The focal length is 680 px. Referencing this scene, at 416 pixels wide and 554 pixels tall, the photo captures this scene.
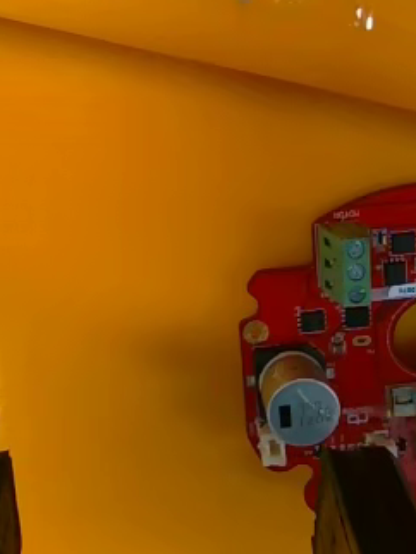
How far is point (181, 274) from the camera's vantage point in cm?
16.7

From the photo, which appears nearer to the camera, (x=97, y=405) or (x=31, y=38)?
(x=31, y=38)

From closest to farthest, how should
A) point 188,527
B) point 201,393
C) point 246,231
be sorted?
point 246,231
point 201,393
point 188,527

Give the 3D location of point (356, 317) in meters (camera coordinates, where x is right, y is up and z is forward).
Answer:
(0.035, -0.009, 0.168)

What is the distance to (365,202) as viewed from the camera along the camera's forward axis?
0.160 metres

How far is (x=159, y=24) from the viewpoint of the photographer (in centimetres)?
8.0

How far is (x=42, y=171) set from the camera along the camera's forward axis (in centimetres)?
15.3

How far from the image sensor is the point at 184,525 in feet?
0.669

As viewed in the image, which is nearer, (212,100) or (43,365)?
(212,100)

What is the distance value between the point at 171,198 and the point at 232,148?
0.019m

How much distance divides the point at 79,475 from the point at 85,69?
4.37 inches

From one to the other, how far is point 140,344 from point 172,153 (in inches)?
2.01

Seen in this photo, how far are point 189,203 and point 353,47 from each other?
8.1 cm

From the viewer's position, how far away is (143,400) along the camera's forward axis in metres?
0.184

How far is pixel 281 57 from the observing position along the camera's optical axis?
0.271ft

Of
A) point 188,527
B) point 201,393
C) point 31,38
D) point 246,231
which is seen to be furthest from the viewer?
point 188,527

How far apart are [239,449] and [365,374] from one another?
4.2 centimetres

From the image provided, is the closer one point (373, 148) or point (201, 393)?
point (373, 148)

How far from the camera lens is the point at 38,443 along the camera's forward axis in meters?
0.188

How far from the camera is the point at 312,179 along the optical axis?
0.518ft

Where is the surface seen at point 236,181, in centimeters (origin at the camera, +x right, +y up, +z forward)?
(0.7, 2.2, 15.7)

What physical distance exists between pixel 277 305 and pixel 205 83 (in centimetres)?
5.6

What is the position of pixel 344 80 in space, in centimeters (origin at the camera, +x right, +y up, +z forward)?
(1.8, 2.5, 8.5)
